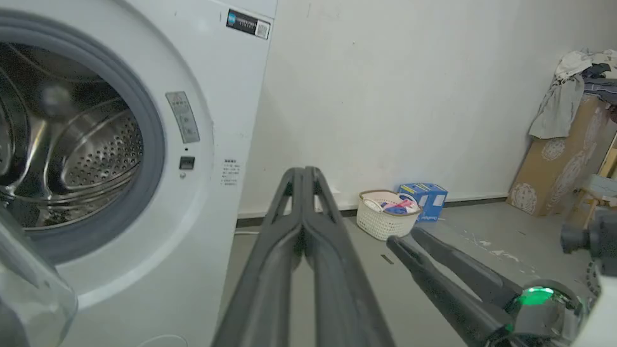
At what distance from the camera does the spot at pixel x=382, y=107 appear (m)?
1.355
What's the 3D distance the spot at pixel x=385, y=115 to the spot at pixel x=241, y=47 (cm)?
104.6
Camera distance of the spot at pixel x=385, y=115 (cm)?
138.5
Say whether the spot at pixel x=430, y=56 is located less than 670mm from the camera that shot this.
No.
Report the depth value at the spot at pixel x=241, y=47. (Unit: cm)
44.0
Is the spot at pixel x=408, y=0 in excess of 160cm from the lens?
No.
